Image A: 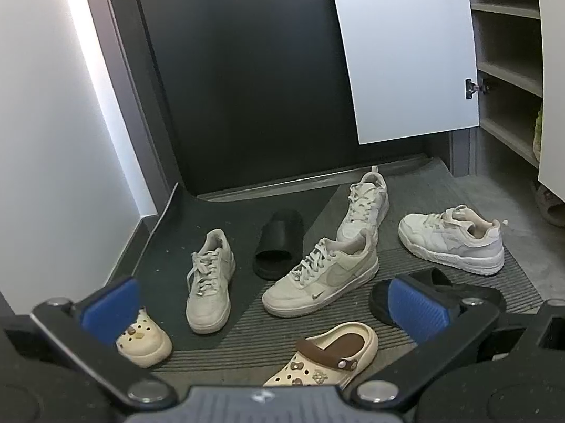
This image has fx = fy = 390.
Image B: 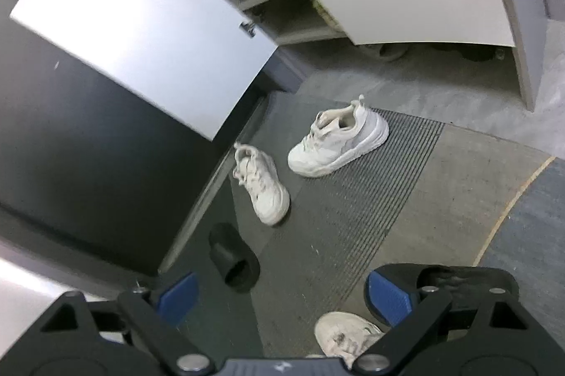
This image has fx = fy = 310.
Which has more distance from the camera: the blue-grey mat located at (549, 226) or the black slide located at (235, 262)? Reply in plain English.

Between the black slide located at (235, 262) and the blue-grey mat located at (549, 226), the greater distance from the camera belongs to the black slide.

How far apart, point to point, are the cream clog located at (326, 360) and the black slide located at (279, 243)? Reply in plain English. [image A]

The straight-line distance between the cream clog located at (326, 360) and the black slide located at (279, 243) is 0.408 m.

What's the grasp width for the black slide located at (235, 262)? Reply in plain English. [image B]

In reality, the black slide located at (235, 262) is 0.113 m wide.

